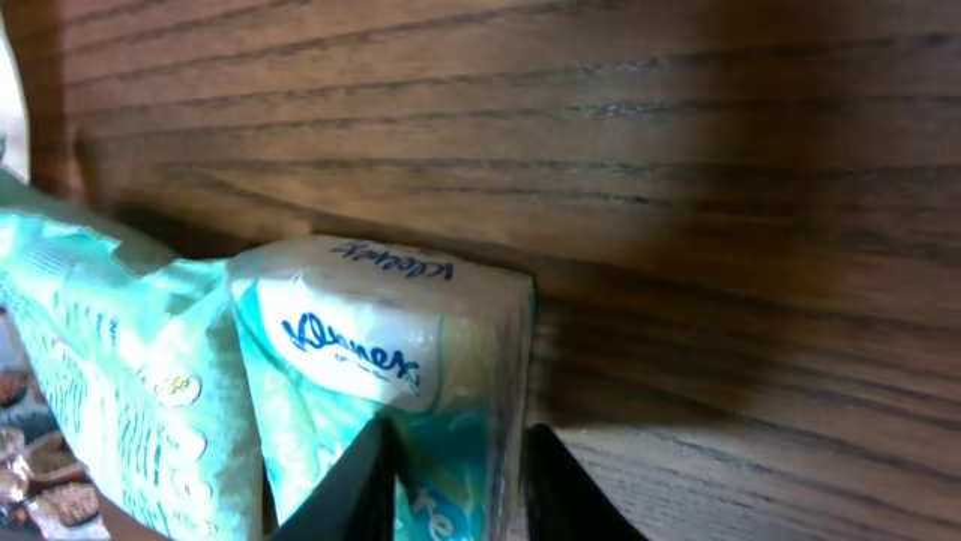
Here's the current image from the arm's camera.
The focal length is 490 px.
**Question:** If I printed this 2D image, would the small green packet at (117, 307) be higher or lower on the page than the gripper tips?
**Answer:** higher

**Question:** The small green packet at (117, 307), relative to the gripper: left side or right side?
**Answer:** left

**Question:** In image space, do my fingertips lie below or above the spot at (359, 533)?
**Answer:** above

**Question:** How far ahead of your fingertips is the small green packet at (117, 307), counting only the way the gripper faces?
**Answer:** 1.1 centimeters

